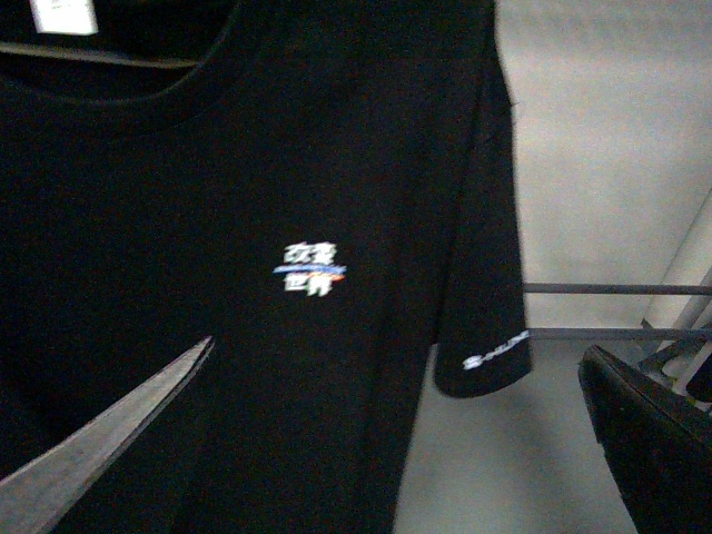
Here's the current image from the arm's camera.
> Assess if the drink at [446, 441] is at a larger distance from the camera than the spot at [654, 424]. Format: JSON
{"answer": null}
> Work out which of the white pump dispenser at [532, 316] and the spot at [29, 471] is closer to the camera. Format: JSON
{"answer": null}
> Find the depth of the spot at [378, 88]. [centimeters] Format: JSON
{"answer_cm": 25.6}
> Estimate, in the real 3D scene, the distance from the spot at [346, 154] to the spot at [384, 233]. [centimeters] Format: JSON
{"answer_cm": 5.9}
